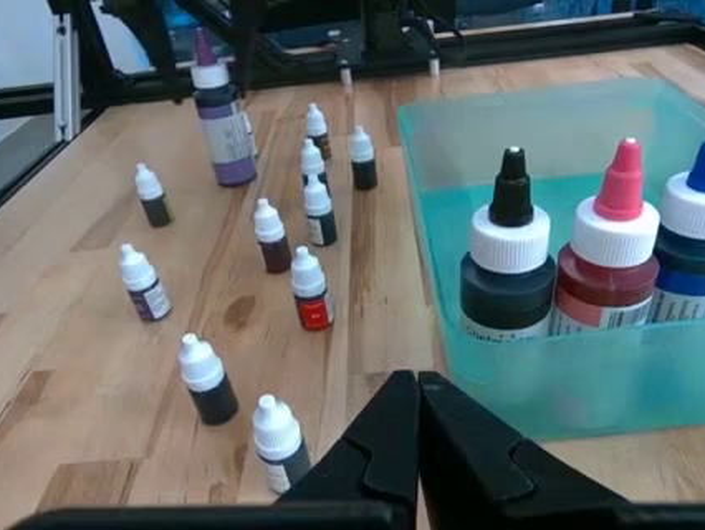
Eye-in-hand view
Trimming a strip off just one side edge, which side, left or right, would you crop to cut out the black-tipped bottle located at 505,265 but keep the purple-tipped bottle located at 225,126?
Right
If you subtract the horizontal image position of the purple-tipped bottle located at 225,126 from that of the black-tipped bottle located at 505,265, measured from the left edge, is the result positive?
Yes
Viewed upside down, would the pink-capped bottle located at 609,265 look higher in the photo than the purple-tipped bottle located at 225,126?
Yes
If the image were rotated a full 360 degrees, which side would the pink-capped bottle located at 609,265 be on, right or left?
Right
Which fits the blank to make this true, closer to or farther from: 'the black-tipped bottle located at 505,265 is ___ the camera than the purple-tipped bottle located at 225,126'?
Closer to
Using a heat-style depth colormap where near is light and far is dark, would the purple-tipped bottle located at 225,126 or the black-tipped bottle located at 505,265 be the darker patch? Answer the purple-tipped bottle located at 225,126 or the black-tipped bottle located at 505,265.
The purple-tipped bottle
